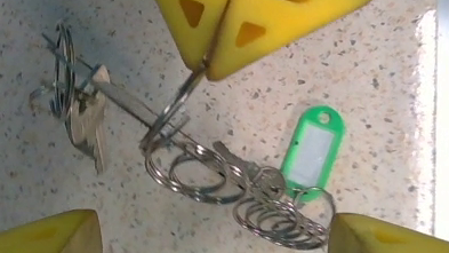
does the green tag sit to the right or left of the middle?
Right.
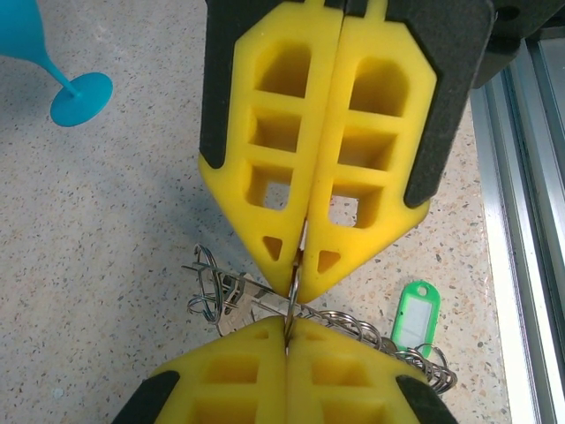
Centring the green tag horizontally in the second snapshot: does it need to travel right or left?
Left.
